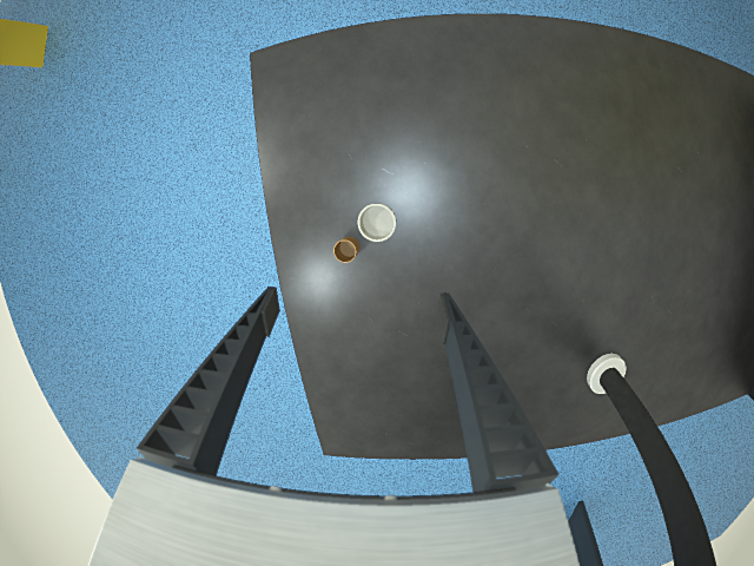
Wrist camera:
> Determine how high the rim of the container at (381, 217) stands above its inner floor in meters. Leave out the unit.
0.020
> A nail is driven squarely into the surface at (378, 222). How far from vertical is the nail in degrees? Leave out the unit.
0
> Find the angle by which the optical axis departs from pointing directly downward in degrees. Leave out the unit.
20
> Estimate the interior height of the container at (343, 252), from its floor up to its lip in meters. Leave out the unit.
0.031
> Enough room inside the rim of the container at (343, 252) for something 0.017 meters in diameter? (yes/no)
Yes
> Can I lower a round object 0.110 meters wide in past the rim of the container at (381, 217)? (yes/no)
No
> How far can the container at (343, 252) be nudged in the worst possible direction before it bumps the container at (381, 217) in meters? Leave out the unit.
0.019
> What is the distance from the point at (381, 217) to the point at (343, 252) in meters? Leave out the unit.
0.090
